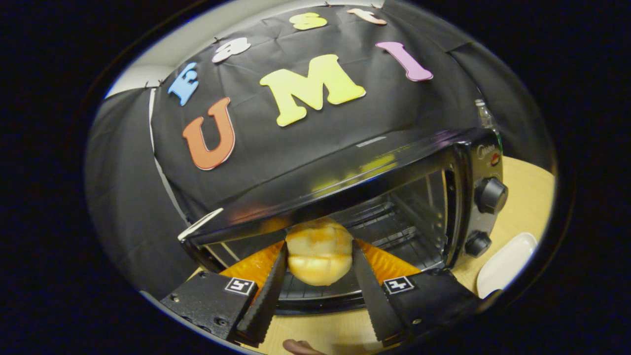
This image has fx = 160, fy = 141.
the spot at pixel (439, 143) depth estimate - 3 inches
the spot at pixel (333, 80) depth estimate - 19 inches
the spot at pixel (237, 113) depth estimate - 20 inches
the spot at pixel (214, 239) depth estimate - 5 inches
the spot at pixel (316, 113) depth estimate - 20 inches
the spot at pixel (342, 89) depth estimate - 19 inches
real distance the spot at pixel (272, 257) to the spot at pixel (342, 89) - 23 inches
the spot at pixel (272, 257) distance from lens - 4 inches
